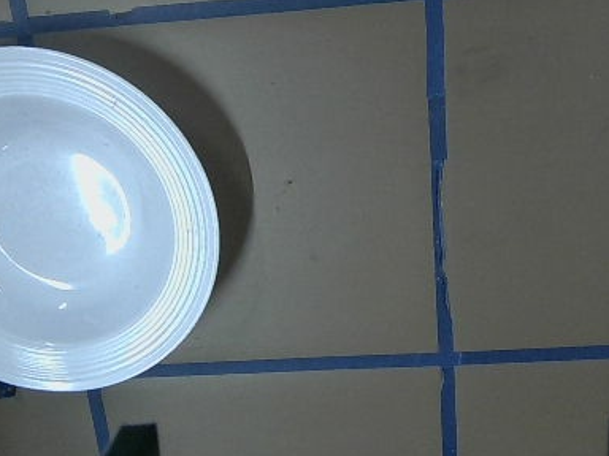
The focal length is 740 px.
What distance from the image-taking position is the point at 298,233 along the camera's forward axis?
0.473 metres

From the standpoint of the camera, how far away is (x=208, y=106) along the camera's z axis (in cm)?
44.8

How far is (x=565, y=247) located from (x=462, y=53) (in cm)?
13.9

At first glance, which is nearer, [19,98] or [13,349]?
[19,98]

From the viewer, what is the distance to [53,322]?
1.615 feet

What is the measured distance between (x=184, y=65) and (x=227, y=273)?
13.8cm

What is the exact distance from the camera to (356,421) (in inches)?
20.45

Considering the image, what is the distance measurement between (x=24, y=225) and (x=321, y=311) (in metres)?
0.199

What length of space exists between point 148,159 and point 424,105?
16.6 centimetres

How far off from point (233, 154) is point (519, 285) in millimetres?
199

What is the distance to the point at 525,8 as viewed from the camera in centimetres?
40.9

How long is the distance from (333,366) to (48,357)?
0.186m

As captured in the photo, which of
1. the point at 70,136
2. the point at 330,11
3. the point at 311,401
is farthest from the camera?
the point at 311,401

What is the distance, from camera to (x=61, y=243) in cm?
48.4

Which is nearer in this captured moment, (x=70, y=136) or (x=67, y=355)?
(x=70, y=136)

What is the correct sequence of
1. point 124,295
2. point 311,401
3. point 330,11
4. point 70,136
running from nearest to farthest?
point 330,11 < point 70,136 < point 124,295 < point 311,401

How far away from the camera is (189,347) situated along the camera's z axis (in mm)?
512

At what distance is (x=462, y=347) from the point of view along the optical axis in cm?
49.1

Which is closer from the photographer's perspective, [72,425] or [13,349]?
[13,349]

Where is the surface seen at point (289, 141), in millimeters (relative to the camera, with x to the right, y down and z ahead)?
(-9, -53, 451)

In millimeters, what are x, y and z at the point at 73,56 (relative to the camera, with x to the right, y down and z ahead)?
(-129, -97, 411)

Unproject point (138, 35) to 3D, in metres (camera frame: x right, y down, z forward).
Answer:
(-0.099, -0.115, 0.436)

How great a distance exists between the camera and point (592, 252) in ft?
1.502
